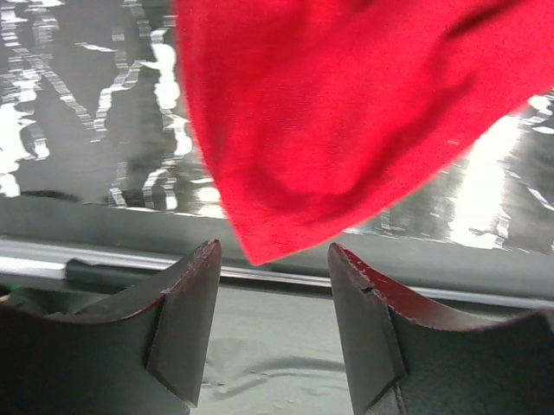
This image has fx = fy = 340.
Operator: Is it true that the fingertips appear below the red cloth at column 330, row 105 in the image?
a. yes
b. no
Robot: a
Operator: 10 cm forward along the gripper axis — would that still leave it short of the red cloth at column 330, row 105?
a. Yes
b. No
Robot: b
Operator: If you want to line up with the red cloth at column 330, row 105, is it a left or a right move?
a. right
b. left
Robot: a
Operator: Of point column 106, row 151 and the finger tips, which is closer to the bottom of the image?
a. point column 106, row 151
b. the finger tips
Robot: b
